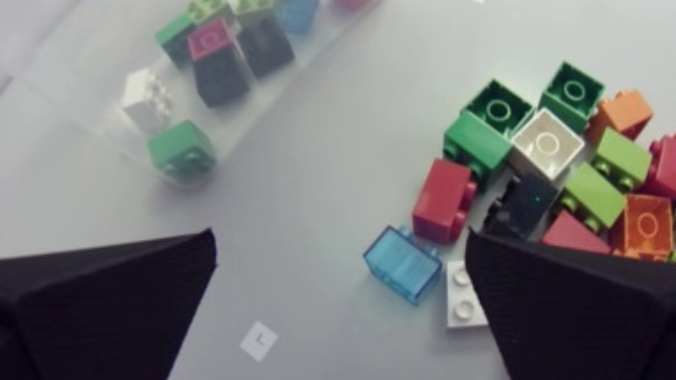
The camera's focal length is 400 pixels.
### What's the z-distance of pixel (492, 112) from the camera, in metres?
roughly 0.210m

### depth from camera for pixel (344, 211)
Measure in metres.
roughly 0.222m

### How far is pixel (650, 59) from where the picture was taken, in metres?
roughly 0.217m

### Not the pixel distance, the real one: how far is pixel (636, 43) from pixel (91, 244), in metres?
roughly 0.426m

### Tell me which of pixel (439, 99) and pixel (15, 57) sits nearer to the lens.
pixel (15, 57)

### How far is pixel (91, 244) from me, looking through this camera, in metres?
roughly 0.247m

